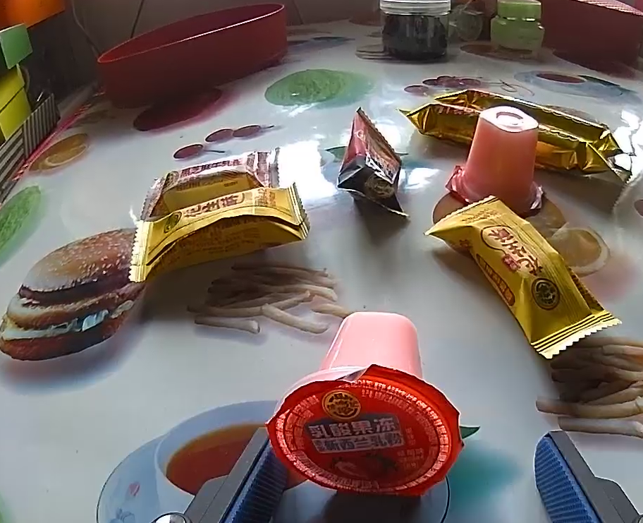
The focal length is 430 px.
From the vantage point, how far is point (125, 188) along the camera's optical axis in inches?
10.27

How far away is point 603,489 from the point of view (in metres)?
0.069

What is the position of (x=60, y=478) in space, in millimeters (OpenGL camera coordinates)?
(-99, -70, -122)

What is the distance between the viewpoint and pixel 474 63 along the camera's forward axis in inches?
14.62

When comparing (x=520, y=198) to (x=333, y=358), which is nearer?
(x=333, y=358)

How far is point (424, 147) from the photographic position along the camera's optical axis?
9.57 inches

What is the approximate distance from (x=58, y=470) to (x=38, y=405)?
35mm

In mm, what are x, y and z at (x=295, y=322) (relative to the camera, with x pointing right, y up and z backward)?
(-10, -22, -159)

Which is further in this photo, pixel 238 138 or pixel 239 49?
pixel 239 49

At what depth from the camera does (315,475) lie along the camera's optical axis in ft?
0.328

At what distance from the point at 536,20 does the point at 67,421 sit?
20.22 inches

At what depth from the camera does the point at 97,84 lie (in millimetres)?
562

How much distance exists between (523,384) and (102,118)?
43.9 centimetres

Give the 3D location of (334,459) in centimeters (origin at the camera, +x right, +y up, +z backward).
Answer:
(0.2, -4.7, -9.7)

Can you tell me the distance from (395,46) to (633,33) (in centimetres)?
32.8

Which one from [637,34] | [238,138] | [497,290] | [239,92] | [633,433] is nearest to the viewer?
[633,433]

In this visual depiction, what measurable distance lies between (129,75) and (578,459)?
44.5 cm

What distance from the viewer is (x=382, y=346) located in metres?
0.104

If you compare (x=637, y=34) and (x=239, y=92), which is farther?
(x=637, y=34)

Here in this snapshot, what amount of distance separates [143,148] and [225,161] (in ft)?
0.416

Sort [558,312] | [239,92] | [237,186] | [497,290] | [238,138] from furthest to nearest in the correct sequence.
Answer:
[239,92]
[238,138]
[237,186]
[497,290]
[558,312]

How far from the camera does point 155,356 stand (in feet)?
0.513

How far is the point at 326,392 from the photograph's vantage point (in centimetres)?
8.9
